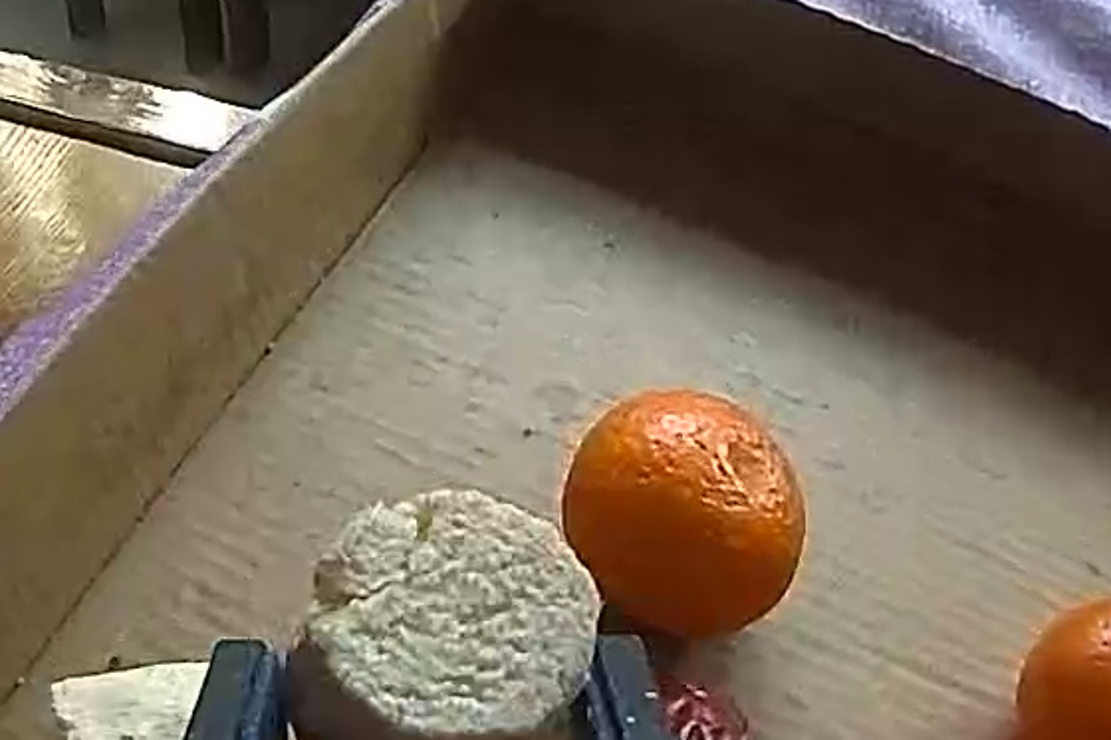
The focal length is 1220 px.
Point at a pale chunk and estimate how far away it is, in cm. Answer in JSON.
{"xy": [445, 677], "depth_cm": 10.2}
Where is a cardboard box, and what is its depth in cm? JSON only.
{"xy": [852, 68], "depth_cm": 23.9}
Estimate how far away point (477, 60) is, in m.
0.26
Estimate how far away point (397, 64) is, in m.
0.23
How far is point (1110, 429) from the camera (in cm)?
21.9
